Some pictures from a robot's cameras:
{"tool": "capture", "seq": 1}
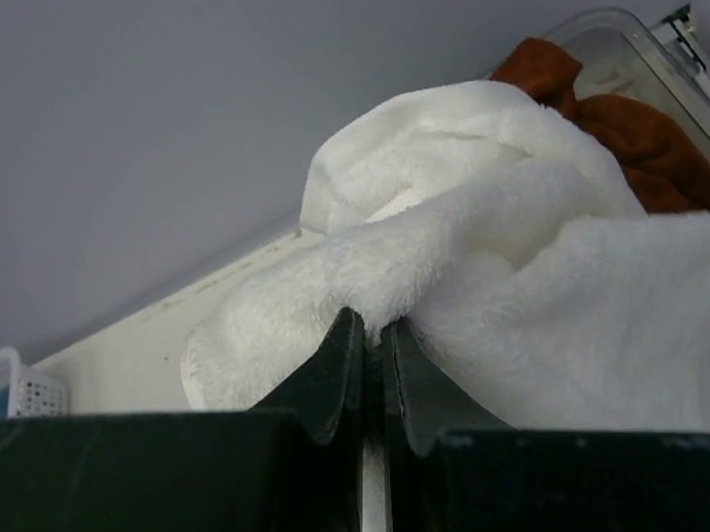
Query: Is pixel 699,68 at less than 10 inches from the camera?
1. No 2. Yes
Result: 1.
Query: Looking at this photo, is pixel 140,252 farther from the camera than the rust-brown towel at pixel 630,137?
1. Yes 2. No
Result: 1.
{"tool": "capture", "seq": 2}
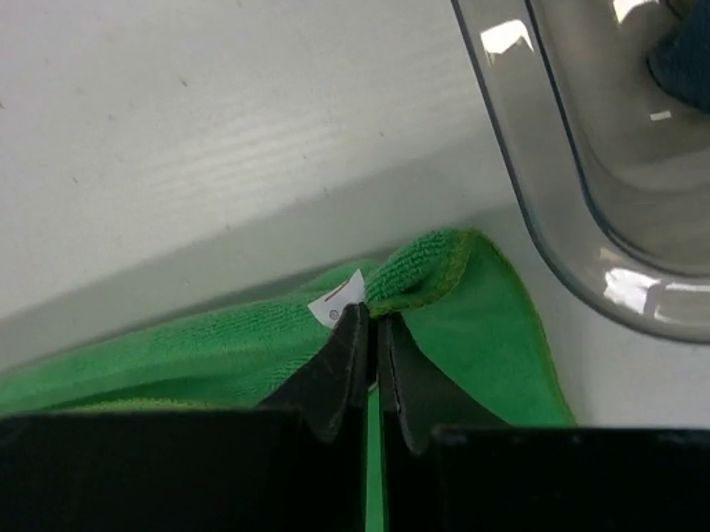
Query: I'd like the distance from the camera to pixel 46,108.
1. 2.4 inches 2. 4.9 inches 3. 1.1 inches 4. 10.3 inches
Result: 4.
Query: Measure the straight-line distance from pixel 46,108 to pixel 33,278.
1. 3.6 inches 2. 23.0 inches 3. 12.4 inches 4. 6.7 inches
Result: 1.
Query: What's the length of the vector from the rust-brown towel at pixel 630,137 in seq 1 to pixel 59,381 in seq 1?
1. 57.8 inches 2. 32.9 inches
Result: 2.
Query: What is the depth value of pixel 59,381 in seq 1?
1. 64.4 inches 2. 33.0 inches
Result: 2.
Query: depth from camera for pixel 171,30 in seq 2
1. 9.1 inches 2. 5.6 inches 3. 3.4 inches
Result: 1.
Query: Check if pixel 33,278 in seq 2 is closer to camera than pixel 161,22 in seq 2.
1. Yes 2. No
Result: 2.
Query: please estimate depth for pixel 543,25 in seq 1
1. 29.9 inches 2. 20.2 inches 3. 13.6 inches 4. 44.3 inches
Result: 2.
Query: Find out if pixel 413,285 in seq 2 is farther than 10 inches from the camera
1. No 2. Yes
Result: 1.
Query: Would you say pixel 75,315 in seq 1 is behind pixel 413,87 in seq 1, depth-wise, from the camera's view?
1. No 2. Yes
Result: 2.
